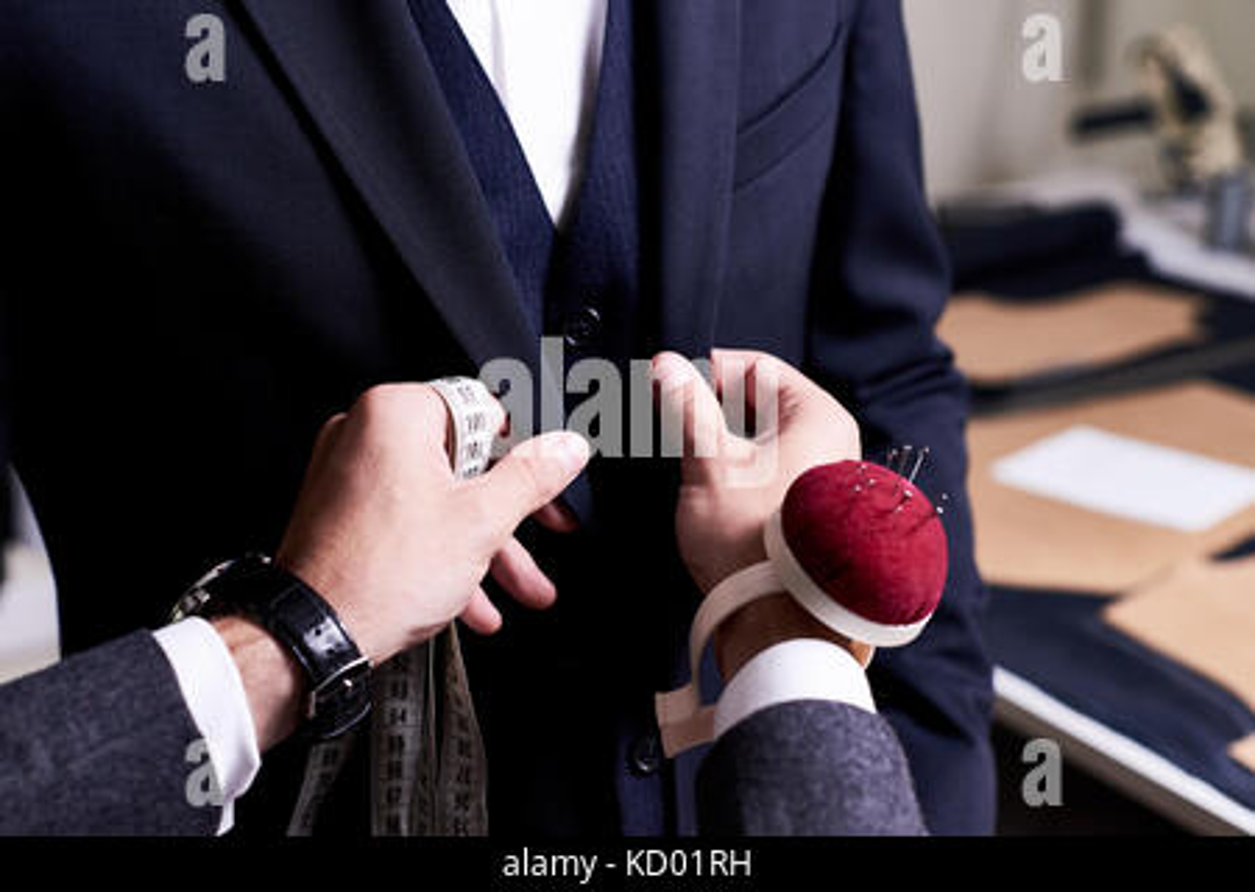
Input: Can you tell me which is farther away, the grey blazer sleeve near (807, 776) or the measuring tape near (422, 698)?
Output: measuring tape
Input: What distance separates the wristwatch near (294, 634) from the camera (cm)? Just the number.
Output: 85.6
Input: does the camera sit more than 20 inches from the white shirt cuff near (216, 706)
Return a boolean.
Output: True
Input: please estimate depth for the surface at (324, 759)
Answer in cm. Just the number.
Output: 99.3
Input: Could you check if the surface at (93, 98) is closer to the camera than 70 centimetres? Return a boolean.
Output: False
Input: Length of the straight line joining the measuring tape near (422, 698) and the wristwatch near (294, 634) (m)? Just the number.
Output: 0.139
